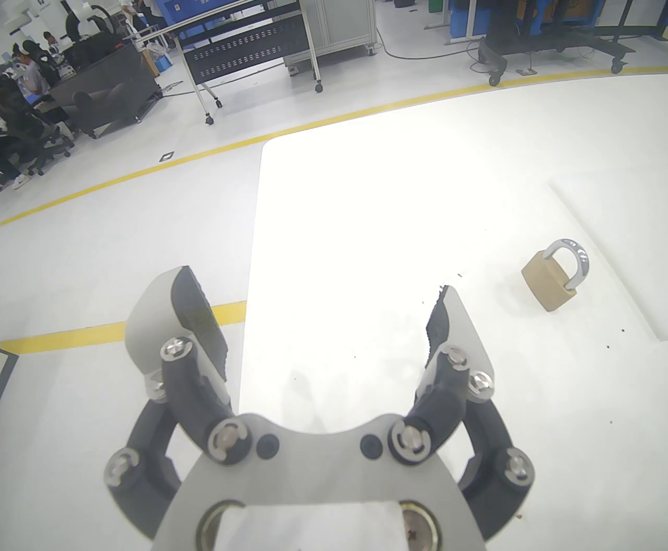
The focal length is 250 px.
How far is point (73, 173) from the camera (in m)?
2.37
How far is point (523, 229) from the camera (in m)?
0.26
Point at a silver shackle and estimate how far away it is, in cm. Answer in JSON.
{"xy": [562, 243], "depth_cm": 18.4}
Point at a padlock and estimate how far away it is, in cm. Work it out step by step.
Position in the image: (546, 278)
Edge pixels: (543, 250), (575, 294)
Span in pixels = sqrt((575 - 543)**2 + (294 - 250)**2) = 54 px
Actual span ~ 4.2 cm
Distance = focal length * actual span / span in pixels = 250 * 4.2 / 54 = 19.4 cm
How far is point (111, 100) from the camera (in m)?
2.54
